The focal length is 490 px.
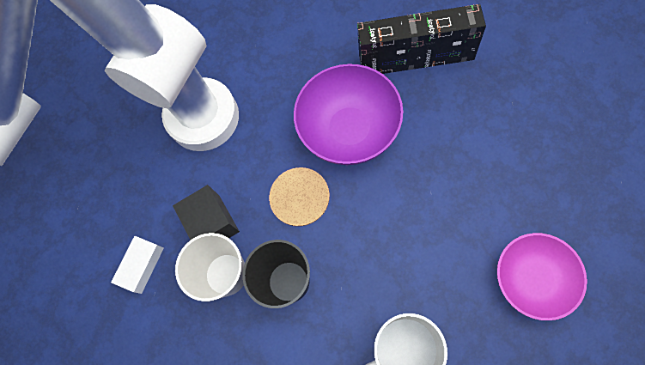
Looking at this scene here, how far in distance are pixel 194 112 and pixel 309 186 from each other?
0.192m

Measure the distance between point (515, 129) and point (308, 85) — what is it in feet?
1.017

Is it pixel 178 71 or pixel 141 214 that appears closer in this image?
pixel 178 71

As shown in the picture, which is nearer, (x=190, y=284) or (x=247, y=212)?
(x=190, y=284)

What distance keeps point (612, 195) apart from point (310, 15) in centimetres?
53.3

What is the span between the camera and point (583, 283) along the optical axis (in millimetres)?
612

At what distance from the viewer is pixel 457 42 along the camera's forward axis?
70.2cm

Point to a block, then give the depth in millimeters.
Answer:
(205, 214), 667 millimeters

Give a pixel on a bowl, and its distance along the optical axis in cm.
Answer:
[348, 114], 74.4 cm

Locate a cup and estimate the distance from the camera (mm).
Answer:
(209, 268), 694 mm

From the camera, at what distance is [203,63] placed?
0.803 m

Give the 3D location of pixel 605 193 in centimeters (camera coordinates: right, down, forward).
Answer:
(39.1, 1.5, 67.1)

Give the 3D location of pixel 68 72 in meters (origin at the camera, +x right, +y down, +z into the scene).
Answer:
(-0.422, -0.183, 0.825)

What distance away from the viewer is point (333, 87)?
29.21 inches

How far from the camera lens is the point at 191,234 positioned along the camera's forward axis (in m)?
0.660

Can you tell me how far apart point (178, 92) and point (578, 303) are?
560mm

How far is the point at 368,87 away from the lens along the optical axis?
736mm

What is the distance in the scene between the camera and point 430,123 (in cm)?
73.0

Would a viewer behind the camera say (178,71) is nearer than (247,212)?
Yes

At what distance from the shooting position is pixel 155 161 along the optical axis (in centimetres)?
75.8
